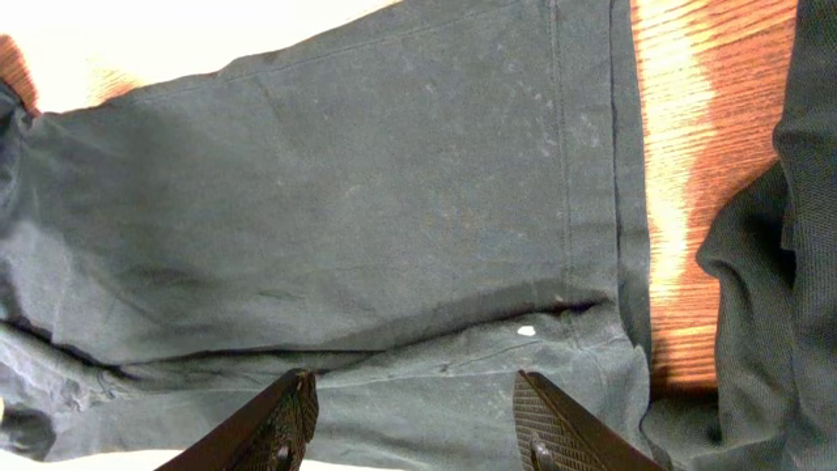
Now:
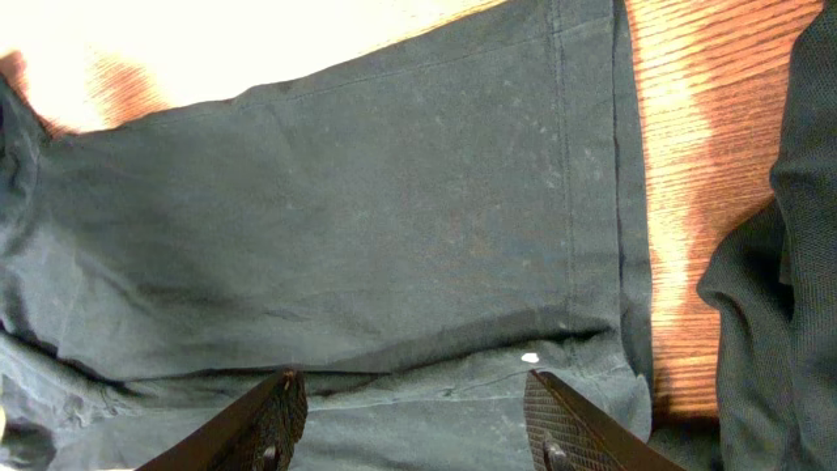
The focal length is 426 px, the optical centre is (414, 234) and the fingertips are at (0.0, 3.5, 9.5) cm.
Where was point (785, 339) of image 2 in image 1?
[786, 306]
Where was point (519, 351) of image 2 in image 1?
[515, 324]
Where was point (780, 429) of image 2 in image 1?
[779, 397]
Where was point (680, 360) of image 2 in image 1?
[679, 331]
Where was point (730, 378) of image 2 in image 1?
[729, 347]
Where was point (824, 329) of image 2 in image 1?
[825, 291]
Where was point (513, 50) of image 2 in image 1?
[506, 12]
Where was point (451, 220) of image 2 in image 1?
[445, 193]
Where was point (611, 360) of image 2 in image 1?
[608, 331]
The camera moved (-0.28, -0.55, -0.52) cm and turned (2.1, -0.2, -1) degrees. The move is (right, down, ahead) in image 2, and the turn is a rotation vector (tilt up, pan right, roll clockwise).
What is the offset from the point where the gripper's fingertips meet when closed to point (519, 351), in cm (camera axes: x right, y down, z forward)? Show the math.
In image 1: (515, 324)
Lens distortion: small
Corrected for the turn = (515, 324) rotated by (-2.1, 0.2, 1) degrees = (516, 342)
Shift in y = 342 - 351 = -9 px, too small to triangulate
Depth ≈ 22.6 cm
Right of the camera = (x - centre x) * depth / focal length = (519 - 414) * 22.6 / 426 = 5.6 cm
Down from the camera = (y - centre y) * depth / focal length = (351 - 234) * 22.6 / 426 = 6.2 cm
From the fingertips = (right, down, depth) - fingertips = (5.6, 6.2, 22.6) - (0.0, 3.5, 9.5) = (5.6, 2.7, 13.1) cm
Between the fingers? no
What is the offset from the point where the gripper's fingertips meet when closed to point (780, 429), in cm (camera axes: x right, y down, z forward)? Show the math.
In image 1: (779, 397)
Lens distortion: small
Corrected for the turn = (779, 397) rotated by (-2.1, 0.2, 1) degrees = (784, 422)
Shift in y = 422 - 429 = -7 px, too small to triangulate
Depth ≈ 17.0 cm
Right of the camera ≈ 14.8 cm
Down from the camera ≈ 7.9 cm
From the fingertips = (right, down, depth) - fingertips = (14.8, 7.9, 17.0) - (0.0, 3.5, 9.5) = (14.8, 4.4, 7.5) cm
Between the fingers? no
